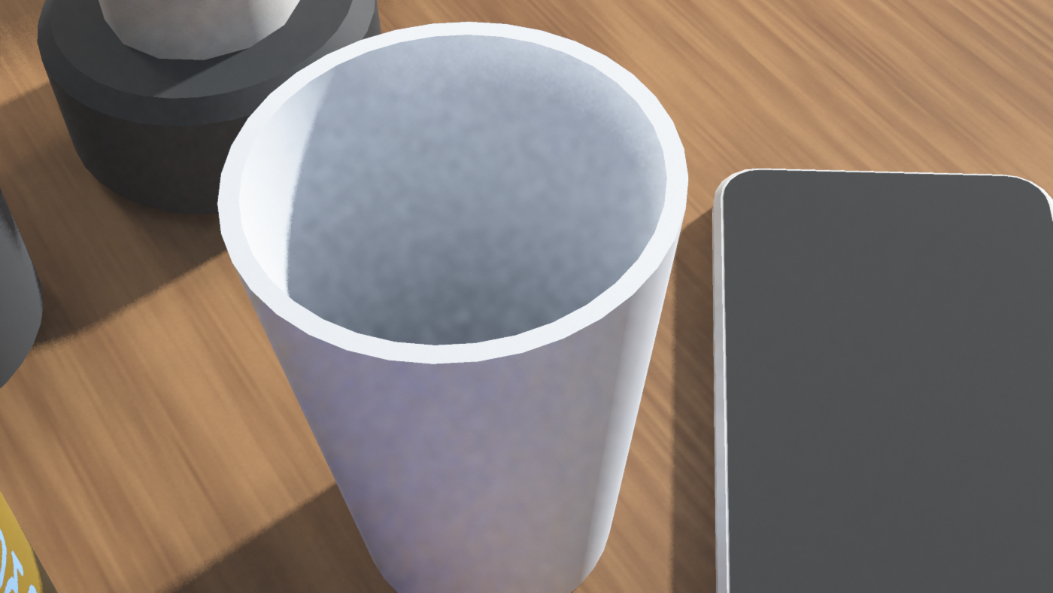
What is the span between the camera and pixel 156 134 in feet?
1.031

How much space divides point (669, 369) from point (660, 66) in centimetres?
9.1

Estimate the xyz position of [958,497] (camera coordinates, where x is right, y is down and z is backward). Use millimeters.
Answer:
(79, 37, -275)

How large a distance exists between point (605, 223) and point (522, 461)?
0.046m

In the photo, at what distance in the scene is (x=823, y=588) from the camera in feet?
0.868

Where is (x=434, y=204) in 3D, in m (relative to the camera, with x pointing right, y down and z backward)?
(-0.016, -0.016, -0.259)

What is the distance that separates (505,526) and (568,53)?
0.074 meters

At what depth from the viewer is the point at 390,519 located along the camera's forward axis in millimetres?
242

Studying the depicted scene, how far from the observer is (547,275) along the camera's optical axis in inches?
10.49

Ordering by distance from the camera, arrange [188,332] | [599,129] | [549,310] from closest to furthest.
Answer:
[599,129] < [549,310] < [188,332]

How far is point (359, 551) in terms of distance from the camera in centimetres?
28.2

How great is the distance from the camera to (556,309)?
271 mm

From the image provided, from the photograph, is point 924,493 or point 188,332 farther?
point 188,332

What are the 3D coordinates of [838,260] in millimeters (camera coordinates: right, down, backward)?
(64, -8, -312)

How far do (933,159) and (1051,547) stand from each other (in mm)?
105

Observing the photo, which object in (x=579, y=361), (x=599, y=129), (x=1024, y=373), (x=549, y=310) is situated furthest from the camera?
(x=1024, y=373)

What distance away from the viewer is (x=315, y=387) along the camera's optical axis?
0.704 ft

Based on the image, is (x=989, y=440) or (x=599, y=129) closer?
(x=599, y=129)

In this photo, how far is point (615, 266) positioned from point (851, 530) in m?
0.068

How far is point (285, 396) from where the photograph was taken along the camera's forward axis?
305 mm

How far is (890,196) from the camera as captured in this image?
32.3cm

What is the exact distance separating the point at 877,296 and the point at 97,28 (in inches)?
6.88

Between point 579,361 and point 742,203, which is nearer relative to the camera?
point 579,361
